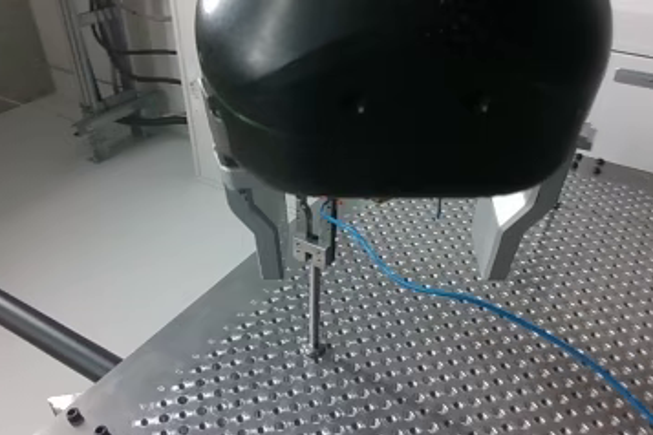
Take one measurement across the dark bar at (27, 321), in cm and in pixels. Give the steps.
Actual span ≈ 2.9 cm
Opposite edges: (20, 335), (35, 309)
Span in pixels = √((35 - 20)² + (335 - 309)²) = 30 px
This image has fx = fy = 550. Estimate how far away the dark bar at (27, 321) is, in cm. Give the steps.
Distance from the camera = focal length × actual span / span in pixels = 550 × 2.9 / 30 = 53.2 cm
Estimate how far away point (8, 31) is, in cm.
238.7
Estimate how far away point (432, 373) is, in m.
0.476
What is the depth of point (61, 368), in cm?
137.5
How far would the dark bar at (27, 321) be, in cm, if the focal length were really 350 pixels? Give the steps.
Distance from the camera = focal length × actual span / span in pixels = 350 × 2.9 / 30 = 33.8 cm
